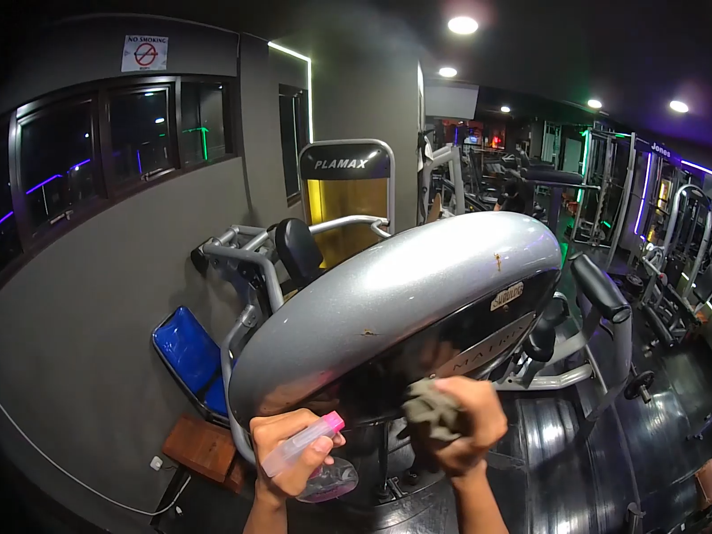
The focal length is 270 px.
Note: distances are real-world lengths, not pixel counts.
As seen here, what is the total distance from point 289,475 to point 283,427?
4.6 cm

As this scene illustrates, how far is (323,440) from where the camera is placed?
0.19 metres

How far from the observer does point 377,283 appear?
20.9cm

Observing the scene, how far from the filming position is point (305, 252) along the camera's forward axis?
1.24m

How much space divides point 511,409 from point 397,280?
1.70m

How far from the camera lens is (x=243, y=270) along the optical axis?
1.28m

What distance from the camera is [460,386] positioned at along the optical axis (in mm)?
223

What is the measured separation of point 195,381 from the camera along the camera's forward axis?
51.19 inches

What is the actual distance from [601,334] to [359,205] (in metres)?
1.79

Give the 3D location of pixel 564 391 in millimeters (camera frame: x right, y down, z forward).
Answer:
(1442, 877, 1346)

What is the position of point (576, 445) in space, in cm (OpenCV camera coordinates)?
(137.7, 115.1, 102.2)

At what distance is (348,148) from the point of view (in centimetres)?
155.9

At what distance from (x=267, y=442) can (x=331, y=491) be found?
0.13 metres

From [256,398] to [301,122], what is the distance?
2976 millimetres

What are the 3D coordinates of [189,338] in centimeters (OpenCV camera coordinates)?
(-95.9, 39.3, 131.6)

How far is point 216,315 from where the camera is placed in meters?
1.54

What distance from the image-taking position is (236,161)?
64.04 inches
